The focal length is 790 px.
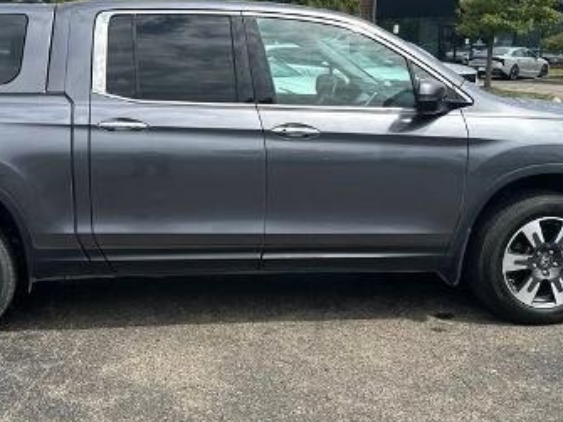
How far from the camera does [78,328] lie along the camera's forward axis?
4.45m

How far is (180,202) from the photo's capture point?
13.8 feet

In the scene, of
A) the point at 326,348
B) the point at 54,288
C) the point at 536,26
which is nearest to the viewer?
the point at 326,348

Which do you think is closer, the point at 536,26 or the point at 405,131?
the point at 405,131

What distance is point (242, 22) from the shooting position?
4.36 metres

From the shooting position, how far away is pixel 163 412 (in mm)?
3527

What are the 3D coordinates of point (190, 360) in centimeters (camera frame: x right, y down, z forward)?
(-47, 77, 408)

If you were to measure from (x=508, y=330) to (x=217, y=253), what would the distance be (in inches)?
68.8

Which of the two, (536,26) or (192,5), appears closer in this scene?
(192,5)

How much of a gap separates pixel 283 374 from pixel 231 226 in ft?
2.74

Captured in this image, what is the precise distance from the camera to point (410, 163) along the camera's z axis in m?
4.43

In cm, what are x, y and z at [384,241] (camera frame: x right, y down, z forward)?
(56, 17, 451)

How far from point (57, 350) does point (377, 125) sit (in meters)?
2.11

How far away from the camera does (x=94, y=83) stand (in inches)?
163

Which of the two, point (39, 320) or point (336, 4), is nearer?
point (39, 320)

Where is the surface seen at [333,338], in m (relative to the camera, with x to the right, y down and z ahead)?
(0.28, 0.70, 4.45)

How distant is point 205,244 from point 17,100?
127 centimetres

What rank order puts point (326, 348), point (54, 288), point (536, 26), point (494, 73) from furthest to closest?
1. point (494, 73)
2. point (536, 26)
3. point (54, 288)
4. point (326, 348)

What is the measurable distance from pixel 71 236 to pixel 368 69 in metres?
1.89

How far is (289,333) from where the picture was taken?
4495 millimetres

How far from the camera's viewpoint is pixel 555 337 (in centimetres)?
466

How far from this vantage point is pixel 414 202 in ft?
14.7

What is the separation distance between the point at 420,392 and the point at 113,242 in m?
1.72
